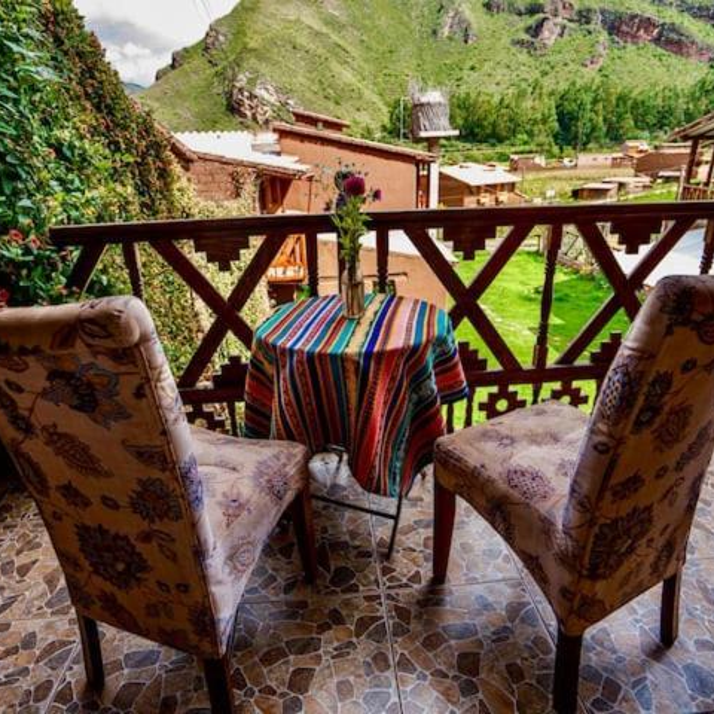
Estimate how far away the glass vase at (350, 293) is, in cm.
165.1
